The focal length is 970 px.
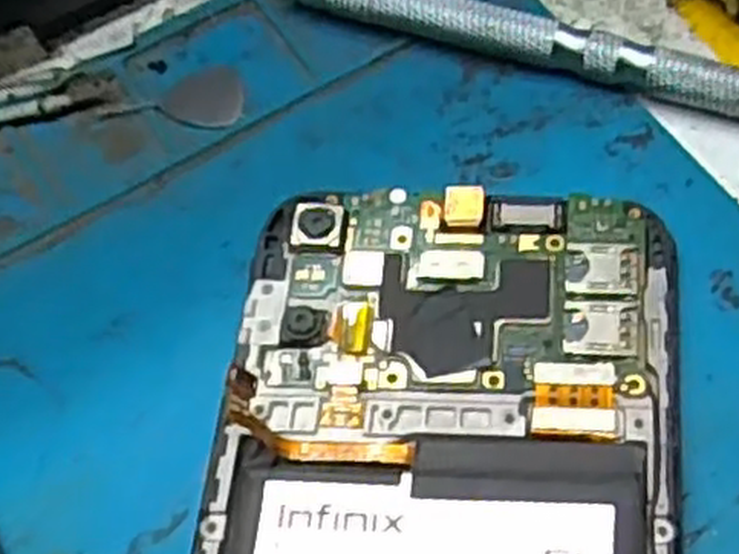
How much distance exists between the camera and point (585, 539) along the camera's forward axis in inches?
5.30

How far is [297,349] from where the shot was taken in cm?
16.2

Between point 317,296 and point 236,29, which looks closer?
point 317,296

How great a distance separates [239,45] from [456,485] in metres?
0.11

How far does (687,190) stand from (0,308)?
124 millimetres

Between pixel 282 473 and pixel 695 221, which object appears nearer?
pixel 282 473

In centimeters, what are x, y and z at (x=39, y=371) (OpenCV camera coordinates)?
(-5.5, 1.7, 17.7)

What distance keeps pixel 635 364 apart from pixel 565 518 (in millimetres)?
29

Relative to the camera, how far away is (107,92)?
20.5 centimetres

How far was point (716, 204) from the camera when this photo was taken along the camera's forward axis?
0.17 meters

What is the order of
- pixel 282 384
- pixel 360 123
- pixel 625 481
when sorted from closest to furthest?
pixel 625 481, pixel 282 384, pixel 360 123

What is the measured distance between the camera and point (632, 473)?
140 mm

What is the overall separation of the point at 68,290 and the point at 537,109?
9.2cm

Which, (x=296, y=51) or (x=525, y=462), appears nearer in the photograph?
(x=525, y=462)

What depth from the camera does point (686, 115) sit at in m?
0.18

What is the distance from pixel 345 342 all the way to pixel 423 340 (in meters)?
0.01

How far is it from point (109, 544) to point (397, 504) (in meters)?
0.05

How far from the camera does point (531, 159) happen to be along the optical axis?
182mm

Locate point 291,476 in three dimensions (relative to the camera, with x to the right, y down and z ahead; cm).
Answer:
(-1.2, 3.0, 14.9)

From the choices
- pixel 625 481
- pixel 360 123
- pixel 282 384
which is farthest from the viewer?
pixel 360 123

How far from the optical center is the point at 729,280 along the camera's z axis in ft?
0.53

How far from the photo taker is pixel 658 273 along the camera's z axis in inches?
6.24

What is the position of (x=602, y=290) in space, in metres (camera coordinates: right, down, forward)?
(0.038, 0.002, 0.157)
